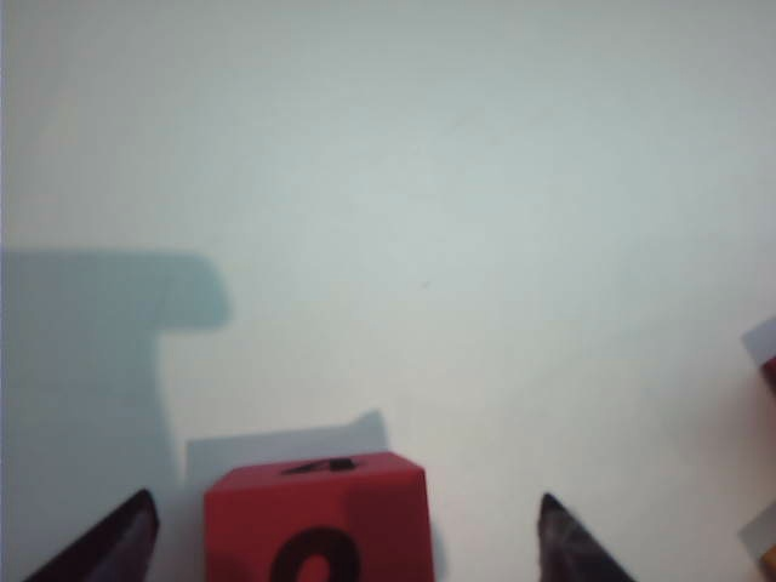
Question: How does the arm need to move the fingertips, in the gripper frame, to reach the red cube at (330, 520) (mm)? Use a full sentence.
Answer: I can touch the red cube at (330, 520) with my fingertips by moving 6 millimetres to the left, 26 millimetres down and 19 millimetres forward.

